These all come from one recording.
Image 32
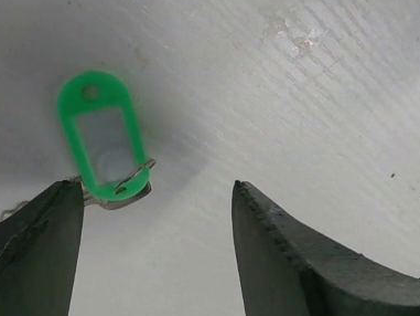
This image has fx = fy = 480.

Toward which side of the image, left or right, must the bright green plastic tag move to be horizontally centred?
right
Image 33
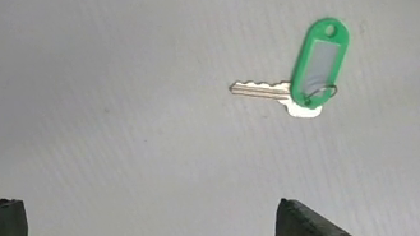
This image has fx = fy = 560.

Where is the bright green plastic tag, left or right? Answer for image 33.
right
